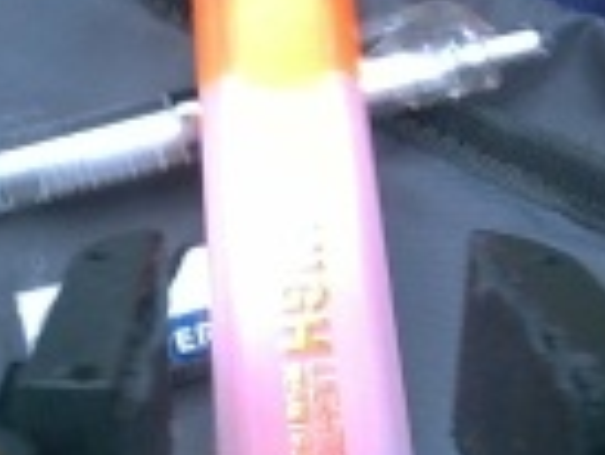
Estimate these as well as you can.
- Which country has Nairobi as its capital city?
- Kenya
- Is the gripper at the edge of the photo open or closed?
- The gripper is open.
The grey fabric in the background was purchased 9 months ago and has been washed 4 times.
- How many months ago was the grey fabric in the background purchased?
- The grey fabric was purchased 9 months ago.
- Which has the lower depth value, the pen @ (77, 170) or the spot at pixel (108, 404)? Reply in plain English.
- I'd say the spot at pixel (108, 404).
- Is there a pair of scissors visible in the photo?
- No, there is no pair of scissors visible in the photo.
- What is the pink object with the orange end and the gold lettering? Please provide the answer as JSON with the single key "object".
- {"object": "highlighter"}
